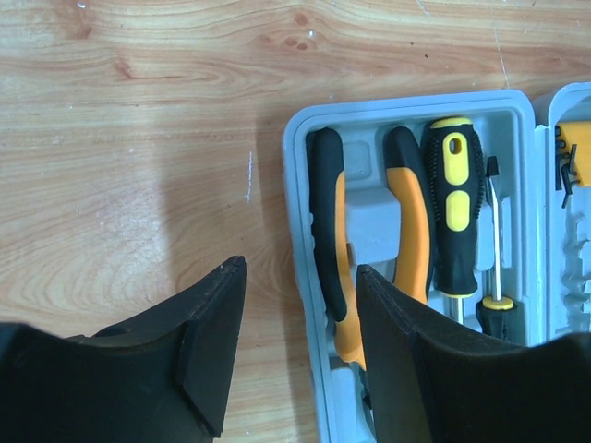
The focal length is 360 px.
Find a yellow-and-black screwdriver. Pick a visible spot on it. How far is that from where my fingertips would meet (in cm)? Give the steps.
Where the fingertips would meet: at (299, 269), depth ≈ 14.9 cm
Yellow-and-black screwdriver: at (454, 218), depth ≈ 15.9 cm
Ahead = object depth − fingertip depth = 15.9 − 14.9 = 1.0 cm
Right of the fingertips ≈ 6.9 cm
Down from the fingertips ≈ -2.1 cm
Total distance = √(ahead² + right² + down²) = √(1.0² + 6.9² + (-2.1)²) = 7.3 cm
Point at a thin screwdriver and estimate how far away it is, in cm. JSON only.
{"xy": [494, 235], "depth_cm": 17.5}
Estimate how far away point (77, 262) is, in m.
0.150
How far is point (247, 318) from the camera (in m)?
0.172
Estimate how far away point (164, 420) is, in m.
0.069
